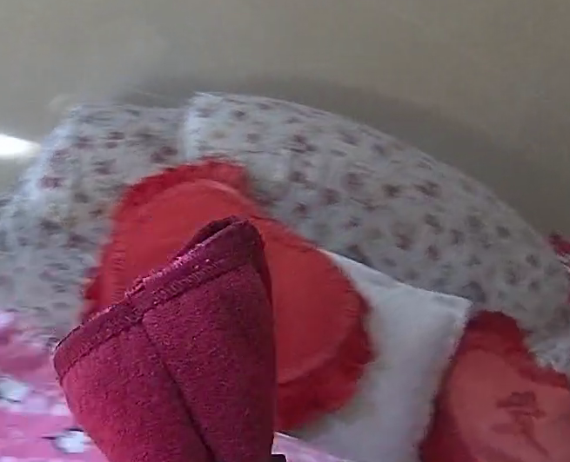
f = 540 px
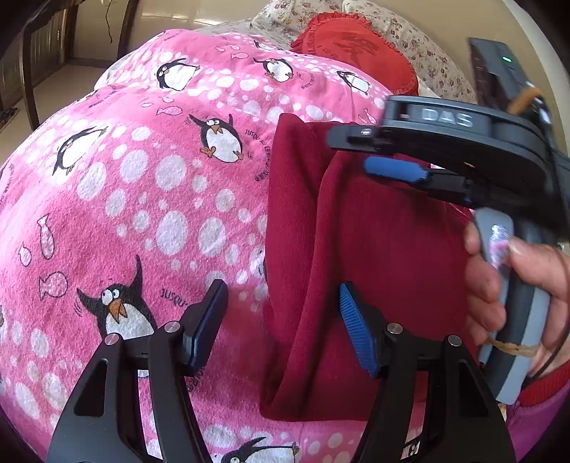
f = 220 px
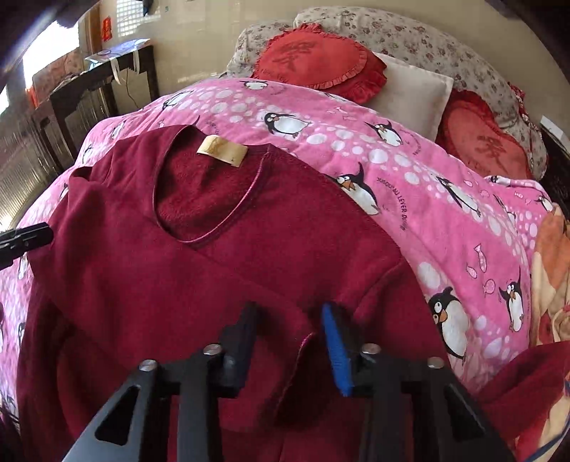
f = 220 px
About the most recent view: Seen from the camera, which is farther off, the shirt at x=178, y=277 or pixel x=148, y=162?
Pixel x=148, y=162.

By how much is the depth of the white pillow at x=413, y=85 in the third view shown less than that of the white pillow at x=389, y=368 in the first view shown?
42.8 cm.

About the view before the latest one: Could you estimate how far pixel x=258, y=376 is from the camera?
~10.7 cm.

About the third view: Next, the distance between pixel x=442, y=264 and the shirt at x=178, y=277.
~18.4 cm.

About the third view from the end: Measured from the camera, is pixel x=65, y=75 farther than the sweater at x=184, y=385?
Yes.

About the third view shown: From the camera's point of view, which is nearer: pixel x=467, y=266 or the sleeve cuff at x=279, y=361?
The sleeve cuff at x=279, y=361.

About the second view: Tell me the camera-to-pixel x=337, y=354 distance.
~10.7 cm.

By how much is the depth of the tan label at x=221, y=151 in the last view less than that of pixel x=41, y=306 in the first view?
55.0 cm.

